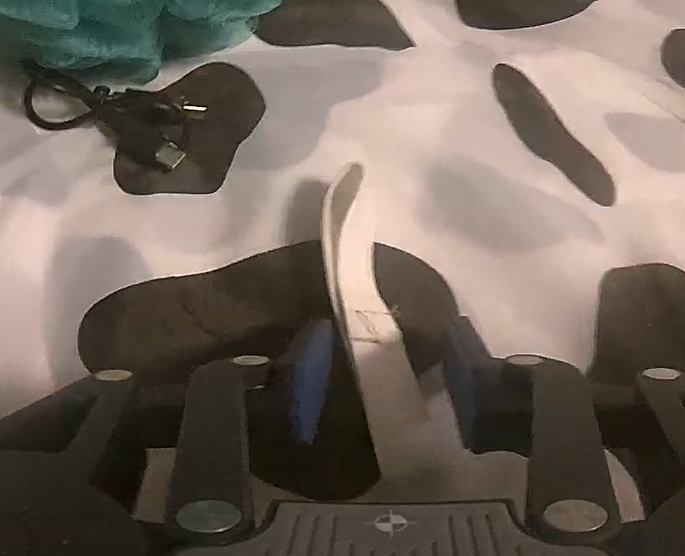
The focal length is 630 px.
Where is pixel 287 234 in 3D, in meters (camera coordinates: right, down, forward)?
(-0.017, -0.013, 0.189)

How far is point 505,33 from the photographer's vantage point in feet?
0.802

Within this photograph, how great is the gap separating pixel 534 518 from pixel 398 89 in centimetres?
18.7

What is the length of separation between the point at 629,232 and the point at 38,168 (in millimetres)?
203

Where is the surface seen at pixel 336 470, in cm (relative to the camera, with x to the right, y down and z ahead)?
(-0.2, 4.9, 15.3)

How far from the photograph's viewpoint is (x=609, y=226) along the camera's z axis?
201 mm

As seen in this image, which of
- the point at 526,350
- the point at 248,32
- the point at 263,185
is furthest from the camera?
the point at 248,32

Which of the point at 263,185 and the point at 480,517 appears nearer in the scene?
the point at 480,517

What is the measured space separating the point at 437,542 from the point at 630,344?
14.2 cm

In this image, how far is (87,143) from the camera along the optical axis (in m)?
0.195

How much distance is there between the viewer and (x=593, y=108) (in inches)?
9.02

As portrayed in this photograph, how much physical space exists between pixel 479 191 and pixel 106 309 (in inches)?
4.91

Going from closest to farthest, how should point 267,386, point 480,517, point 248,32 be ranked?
point 480,517 → point 267,386 → point 248,32

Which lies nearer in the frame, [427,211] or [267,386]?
[267,386]

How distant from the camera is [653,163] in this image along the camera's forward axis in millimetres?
219

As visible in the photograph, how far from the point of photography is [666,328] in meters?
0.181

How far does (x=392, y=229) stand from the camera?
0.636ft

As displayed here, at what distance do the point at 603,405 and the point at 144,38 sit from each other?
16.9cm

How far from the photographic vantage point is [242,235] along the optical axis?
188 mm

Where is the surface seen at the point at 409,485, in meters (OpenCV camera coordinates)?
(0.016, 0.053, 0.151)

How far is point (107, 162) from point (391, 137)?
9.8 centimetres

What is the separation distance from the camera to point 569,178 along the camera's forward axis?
21.0cm

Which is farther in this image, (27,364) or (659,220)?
(659,220)
